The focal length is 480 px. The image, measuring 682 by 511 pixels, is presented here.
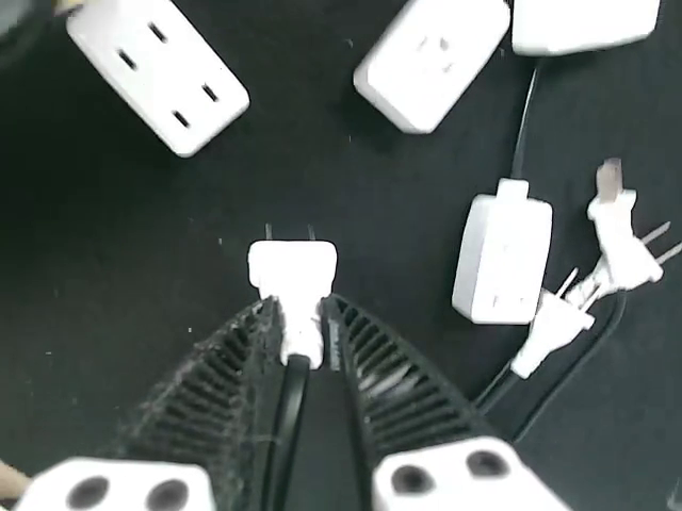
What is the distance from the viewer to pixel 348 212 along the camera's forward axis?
0.19 metres

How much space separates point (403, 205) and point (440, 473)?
0.421 feet

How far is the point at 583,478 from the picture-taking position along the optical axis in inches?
10.45

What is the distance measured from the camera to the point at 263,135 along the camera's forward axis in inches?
6.78

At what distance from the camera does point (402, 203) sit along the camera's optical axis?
0.19m

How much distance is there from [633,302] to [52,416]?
0.851 feet

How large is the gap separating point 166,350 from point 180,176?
0.229ft

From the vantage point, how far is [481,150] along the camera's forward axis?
0.627 feet

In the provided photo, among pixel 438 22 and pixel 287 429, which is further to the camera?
pixel 438 22

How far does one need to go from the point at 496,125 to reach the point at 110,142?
14.1 centimetres

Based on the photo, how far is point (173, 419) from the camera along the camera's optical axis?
0.09 metres

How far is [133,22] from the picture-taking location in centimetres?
14.0

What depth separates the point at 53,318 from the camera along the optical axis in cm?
17.8

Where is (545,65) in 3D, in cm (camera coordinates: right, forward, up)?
(8.0, 18.5, 7.0)

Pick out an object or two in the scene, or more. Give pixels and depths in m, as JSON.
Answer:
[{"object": "white two-prong plug", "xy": [292, 270], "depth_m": 0.134}, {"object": "white outlet socket", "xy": [160, 75], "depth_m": 0.145}, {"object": "corded socket", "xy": [501, 261], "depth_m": 0.190}]

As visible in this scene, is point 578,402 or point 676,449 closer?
point 578,402

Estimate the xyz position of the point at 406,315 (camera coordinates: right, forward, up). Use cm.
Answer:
(3.0, 20.9, -2.9)

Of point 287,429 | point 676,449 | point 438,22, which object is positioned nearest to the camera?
point 287,429
